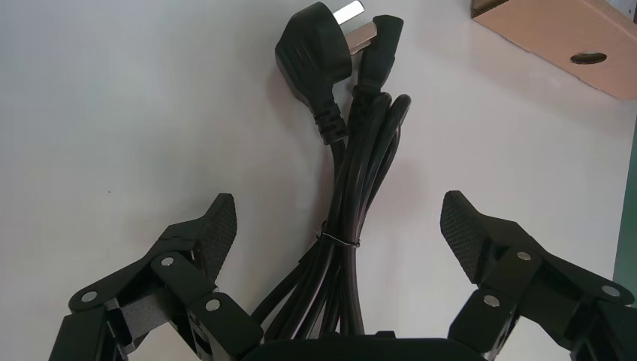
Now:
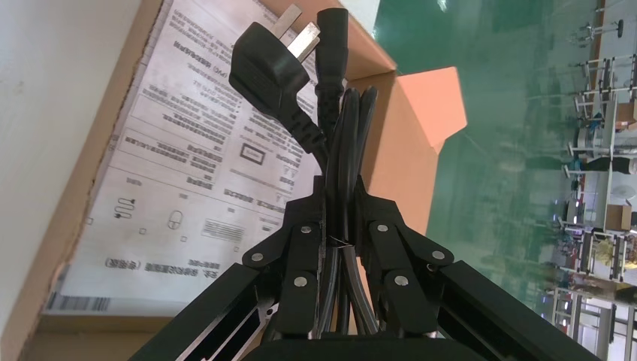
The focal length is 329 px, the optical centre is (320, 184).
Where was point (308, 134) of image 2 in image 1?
moved
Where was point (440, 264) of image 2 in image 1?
on the gripper
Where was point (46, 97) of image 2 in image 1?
out of view
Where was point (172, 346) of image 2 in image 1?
on the gripper
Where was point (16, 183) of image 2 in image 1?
out of view
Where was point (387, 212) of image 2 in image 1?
on the gripper
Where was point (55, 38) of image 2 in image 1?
out of view
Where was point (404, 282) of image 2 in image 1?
on the gripper
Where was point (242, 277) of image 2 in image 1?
on the gripper
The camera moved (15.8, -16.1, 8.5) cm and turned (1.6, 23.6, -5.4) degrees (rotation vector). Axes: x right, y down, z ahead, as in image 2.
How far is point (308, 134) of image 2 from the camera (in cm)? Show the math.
Same point in image 1: it moved, so can't triangulate
Depth: about 13.5 cm
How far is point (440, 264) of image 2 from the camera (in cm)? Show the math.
Same point in image 1: it moves with the camera, so can't triangulate
Depth: about 9.6 cm
